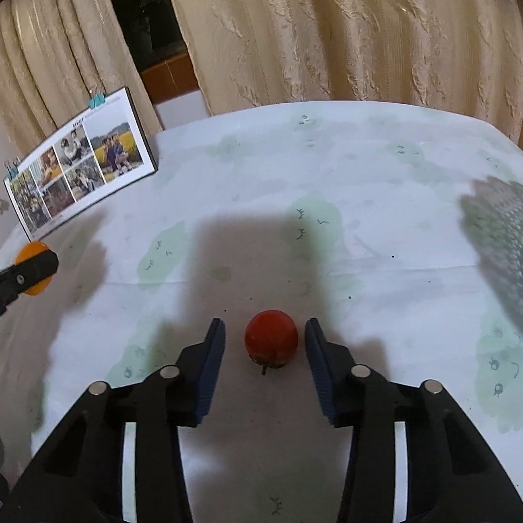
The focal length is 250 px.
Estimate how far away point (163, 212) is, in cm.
23.5
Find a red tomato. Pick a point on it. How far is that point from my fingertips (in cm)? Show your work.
Where the fingertips would meet: at (264, 332), depth ≈ 12.9 cm
Red tomato: at (270, 333), depth ≈ 10.9 cm
Ahead = object depth - fingertip depth = 10.9 - 12.9 = -2.0 cm
Right of the fingertips ≈ 0.3 cm
Down from the fingertips ≈ -0.5 cm
Total distance = √(ahead² + right² + down²) = √((-2.0)² + 0.3² + (-0.5)²) = 2.1 cm
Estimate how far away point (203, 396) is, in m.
0.073
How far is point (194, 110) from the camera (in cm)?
58.9
